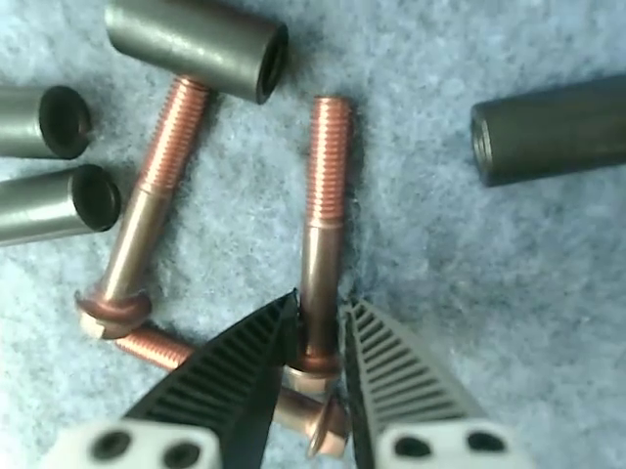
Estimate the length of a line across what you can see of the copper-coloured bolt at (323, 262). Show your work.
Physical size ≈ 7.3 cm
Opposite edges: (311, 391), (340, 97)
Size in the image = √((340 − 311)² + (391 − 97)²) = 295 px
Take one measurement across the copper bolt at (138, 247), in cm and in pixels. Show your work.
Physical size ≈ 7.1 cm
Opposite edges: (99, 337), (207, 94)
Size in the image = √((207 − 99)² + (337 − 94)²) = 266 px
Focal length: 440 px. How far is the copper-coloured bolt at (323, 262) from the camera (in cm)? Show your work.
Distance = focal length × physical size ÷ size in the image = 440 × 7.3 ÷ 295 = 10.9 cm
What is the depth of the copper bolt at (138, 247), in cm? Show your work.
Distance = focal length × physical size ÷ size in the image = 440 × 7.1 ÷ 266 = 11.7 cm
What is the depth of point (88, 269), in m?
0.130
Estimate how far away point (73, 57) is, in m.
0.107
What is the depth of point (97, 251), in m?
0.127
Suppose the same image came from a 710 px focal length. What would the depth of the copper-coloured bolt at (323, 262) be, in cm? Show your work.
Distance = focal length × physical size ÷ size in the image = 710 × 7.3 ÷ 295 = 17.6 cm
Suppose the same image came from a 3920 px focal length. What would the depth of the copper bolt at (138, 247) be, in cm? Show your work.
Distance = focal length × physical size ÷ size in the image = 3920 × 7.1 ÷ 266 = 104.6 cm
